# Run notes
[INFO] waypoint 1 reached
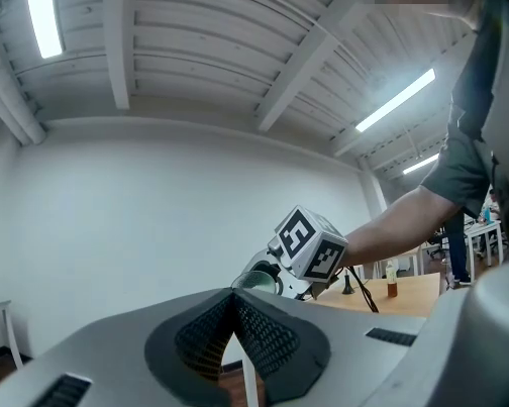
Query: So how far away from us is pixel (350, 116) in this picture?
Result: Roughly 2.04 metres from the viewpoint.
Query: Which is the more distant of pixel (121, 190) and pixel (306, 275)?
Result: The more distant is pixel (121, 190).
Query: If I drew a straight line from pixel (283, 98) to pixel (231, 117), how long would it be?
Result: Close to 0.64 metres.
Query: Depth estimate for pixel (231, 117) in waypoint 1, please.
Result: Depth: 1.69 metres.
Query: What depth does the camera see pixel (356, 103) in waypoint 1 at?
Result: 1.78 metres from the camera.
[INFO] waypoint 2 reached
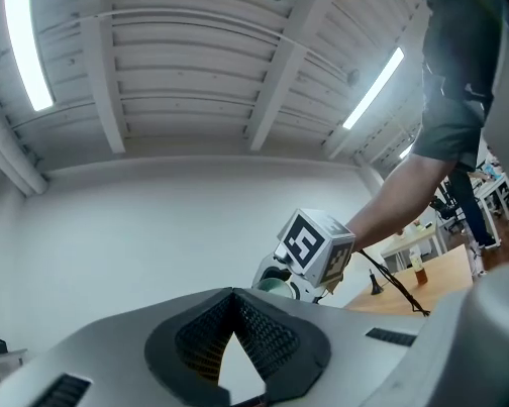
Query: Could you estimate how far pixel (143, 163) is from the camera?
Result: 1.41 metres or so.
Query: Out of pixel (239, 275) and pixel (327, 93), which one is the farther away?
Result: Looks like pixel (327, 93).
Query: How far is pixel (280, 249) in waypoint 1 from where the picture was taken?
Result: Somewhere near 0.23 metres.
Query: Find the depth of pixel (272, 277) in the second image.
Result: Its depth is about 0.26 metres.
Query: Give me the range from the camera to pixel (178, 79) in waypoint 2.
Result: It's about 1.10 metres away.
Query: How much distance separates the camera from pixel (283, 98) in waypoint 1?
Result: Pixel (283, 98) in waypoint 1 sits about 1.42 metres away.
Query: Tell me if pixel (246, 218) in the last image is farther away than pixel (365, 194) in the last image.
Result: no
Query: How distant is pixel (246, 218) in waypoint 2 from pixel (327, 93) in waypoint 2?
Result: About 1.98 metres apart.
